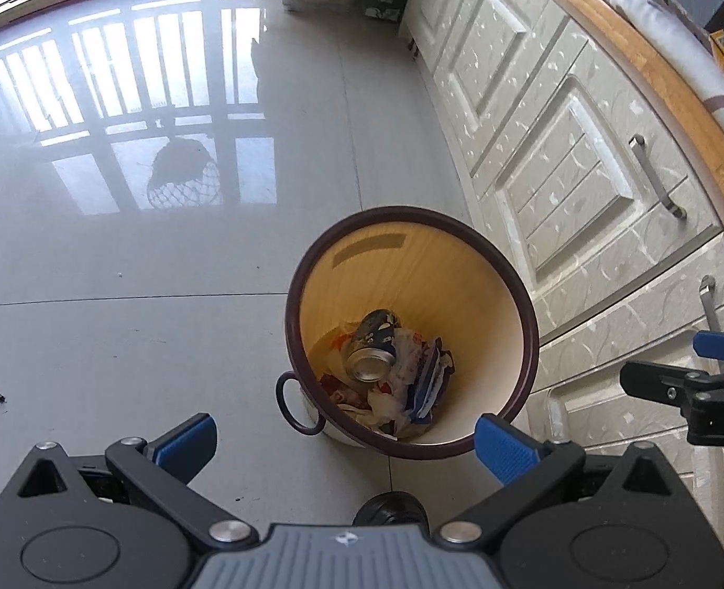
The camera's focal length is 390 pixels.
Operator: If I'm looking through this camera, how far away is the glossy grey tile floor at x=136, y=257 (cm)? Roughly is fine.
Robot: 59 centimeters.
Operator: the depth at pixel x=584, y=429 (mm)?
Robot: 403 millimeters.
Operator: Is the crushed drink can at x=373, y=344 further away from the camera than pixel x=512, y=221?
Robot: Nope.
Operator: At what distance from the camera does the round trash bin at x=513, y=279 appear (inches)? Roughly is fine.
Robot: 15 inches.
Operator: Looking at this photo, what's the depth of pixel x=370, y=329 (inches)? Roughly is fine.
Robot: 20 inches.
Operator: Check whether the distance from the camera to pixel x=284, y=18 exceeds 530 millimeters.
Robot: Yep.
